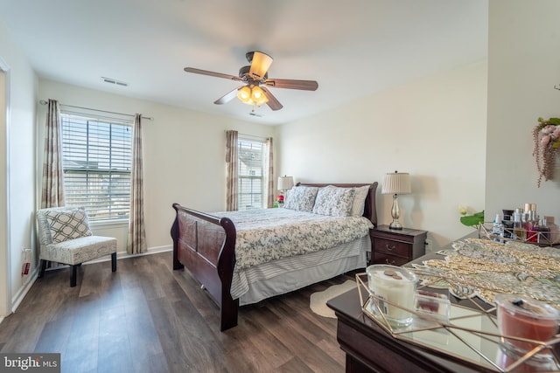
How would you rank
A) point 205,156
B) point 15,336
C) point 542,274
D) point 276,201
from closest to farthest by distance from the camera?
point 542,274 < point 15,336 < point 205,156 < point 276,201

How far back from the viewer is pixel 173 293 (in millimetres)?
2514

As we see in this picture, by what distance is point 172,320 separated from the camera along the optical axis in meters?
2.04

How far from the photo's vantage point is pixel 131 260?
3566 mm

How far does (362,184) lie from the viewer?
11.7 ft

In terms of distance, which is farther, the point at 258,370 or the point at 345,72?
the point at 345,72

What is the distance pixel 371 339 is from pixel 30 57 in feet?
13.7

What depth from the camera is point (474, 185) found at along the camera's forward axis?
8.59 feet

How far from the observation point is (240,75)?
2416mm

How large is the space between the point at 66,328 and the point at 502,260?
306 centimetres

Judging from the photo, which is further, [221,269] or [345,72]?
[345,72]

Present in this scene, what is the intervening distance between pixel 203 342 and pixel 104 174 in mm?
3271

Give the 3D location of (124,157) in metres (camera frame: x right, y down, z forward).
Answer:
(-2.64, -0.49, 3.81)

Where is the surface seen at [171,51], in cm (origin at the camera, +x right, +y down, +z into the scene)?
(-117, -147, 243)

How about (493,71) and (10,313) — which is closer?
(493,71)

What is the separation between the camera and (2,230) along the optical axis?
2.03m

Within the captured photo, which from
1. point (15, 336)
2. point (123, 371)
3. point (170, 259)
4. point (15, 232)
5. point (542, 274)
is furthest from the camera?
point (170, 259)

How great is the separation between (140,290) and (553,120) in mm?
3867

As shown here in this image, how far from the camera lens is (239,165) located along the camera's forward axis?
5090mm

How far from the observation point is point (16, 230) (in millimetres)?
2320

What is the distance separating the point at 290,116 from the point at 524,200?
154 inches

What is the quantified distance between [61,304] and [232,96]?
2.83m

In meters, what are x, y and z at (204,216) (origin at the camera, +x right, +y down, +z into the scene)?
(-0.78, 0.31, 2.31)
